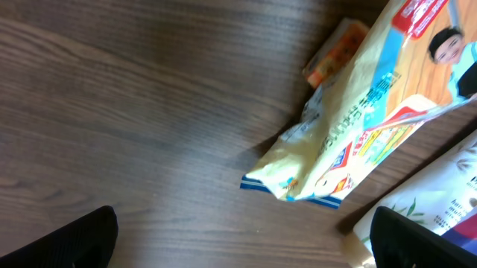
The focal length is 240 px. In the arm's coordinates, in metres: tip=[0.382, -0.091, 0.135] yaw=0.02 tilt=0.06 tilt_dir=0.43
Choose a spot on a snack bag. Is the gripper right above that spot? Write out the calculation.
Snack bag: pixel (408, 77)
Going straight down, the gripper lands at: (231, 106)
Gap right in the picture ≈ 0.092 m
Gap up in the picture ≈ 0.046 m
Picture right, in the arm's axes = (cos(yaw), sin(yaw)) = (cos(0.02), sin(0.02)) = (1.000, 0.020)
Picture up, in the arm's axes = (-sin(yaw), cos(yaw)) = (-0.020, 1.000)
Move = gap right × picture right + gap up × picture up = 0.092 × (1.000, 0.020) + 0.046 × (-0.020, 1.000) = (0.091, 0.048) m
Goal = tip + move = (0.382, -0.091) + (0.091, 0.048) = (0.473, -0.043) m
Distance to move = √(0.091² + 0.048²) = 0.103 m
Lined up (within 0.02 m)? 0.103 ≥ 0.02, so no
